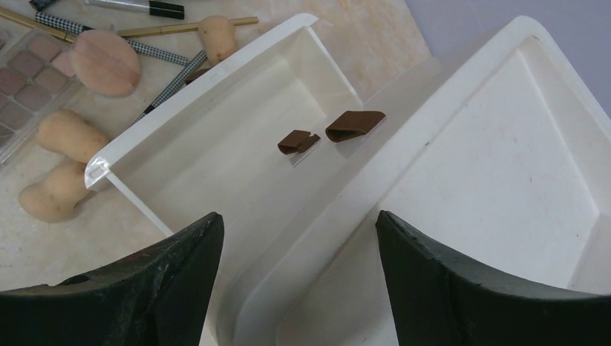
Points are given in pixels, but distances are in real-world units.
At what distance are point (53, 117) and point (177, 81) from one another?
0.116 m

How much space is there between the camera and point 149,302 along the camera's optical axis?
0.078 meters

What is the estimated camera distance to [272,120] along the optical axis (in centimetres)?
39.1

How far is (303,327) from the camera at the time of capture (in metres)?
0.135

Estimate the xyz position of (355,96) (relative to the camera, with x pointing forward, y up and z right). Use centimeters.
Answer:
(38.9, 9.3, 6.1)

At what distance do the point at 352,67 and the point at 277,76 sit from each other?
0.119 metres

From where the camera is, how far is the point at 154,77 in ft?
1.097

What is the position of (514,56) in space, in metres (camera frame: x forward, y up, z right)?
(0.215, 0.079, 0.142)

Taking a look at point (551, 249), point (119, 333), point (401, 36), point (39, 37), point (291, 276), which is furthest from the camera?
point (401, 36)

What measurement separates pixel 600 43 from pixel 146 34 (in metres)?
0.516

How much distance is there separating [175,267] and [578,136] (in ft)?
0.926

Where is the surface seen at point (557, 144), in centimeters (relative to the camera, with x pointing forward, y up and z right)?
(23.4, 2.1, 18.7)

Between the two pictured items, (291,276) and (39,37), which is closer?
(291,276)

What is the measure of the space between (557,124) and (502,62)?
76 millimetres

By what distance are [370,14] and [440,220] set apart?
0.403 metres

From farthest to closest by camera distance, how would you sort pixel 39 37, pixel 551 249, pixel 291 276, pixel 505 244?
pixel 39 37
pixel 551 249
pixel 505 244
pixel 291 276

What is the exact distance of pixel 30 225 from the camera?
27.9 cm

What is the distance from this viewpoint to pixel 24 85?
0.282 metres

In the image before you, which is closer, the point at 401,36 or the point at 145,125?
the point at 145,125

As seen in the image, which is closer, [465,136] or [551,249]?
[465,136]

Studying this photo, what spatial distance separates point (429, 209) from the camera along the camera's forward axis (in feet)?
0.552

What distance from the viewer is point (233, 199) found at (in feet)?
1.189

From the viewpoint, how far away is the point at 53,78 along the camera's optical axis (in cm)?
29.3
